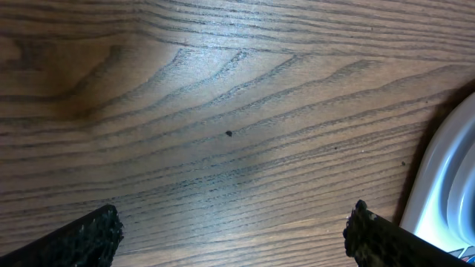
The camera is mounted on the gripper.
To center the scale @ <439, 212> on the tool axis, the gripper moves 16.5 cm to the right and 7.1 cm down.
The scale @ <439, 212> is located 19.5 cm from the end effector's fingertips.
